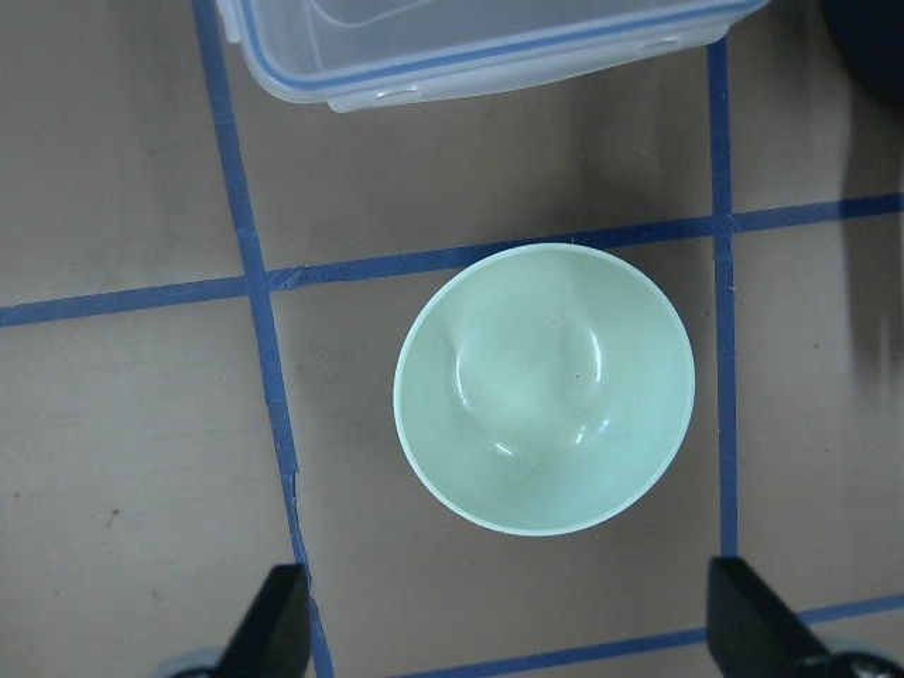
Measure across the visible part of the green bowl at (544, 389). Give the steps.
True size: about 13.3 cm
Opposite edges: (394, 389), (692, 389)
Apparent size = 692 - 394 = 298 px
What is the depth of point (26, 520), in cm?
34.2
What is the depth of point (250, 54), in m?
0.234
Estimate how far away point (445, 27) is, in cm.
23.4
